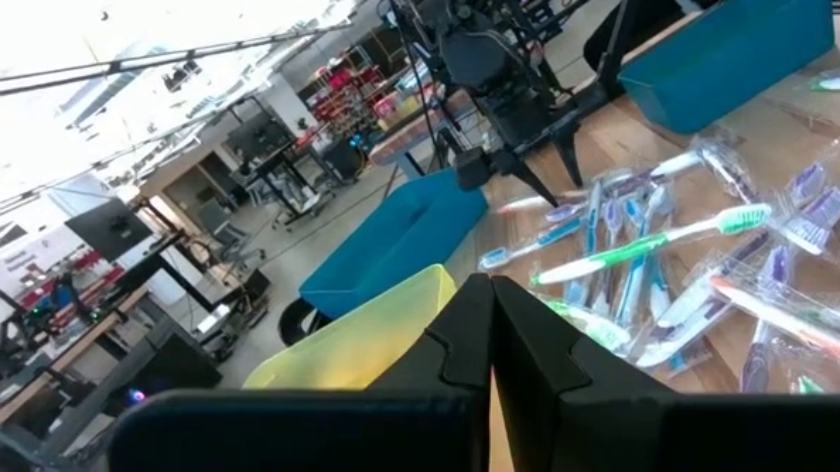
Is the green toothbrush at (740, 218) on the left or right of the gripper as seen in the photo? Right.
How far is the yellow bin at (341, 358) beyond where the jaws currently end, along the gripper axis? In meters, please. Roughly 0.323 m.
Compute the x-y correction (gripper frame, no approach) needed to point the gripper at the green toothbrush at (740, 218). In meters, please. Right: 0.175 m, down: 0.043 m.
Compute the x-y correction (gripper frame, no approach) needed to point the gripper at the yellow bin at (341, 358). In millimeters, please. Left: 136 mm, down: 257 mm.
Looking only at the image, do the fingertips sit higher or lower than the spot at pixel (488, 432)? Higher.
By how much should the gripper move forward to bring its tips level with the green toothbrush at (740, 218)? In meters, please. Roughly 0.183 m.
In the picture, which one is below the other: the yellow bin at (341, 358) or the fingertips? The yellow bin at (341, 358).
